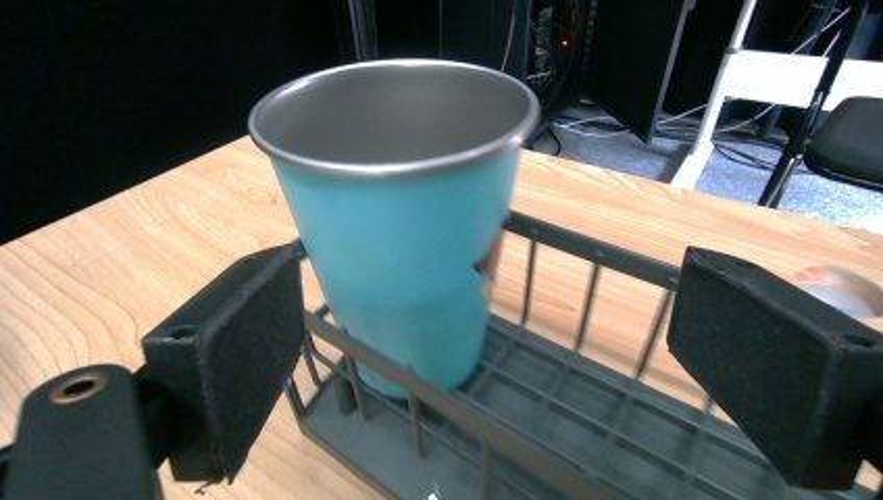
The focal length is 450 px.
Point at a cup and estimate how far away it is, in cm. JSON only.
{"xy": [402, 219], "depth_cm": 11.7}
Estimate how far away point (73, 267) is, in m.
0.334
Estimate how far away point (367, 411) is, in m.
0.210
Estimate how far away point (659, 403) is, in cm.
18.2
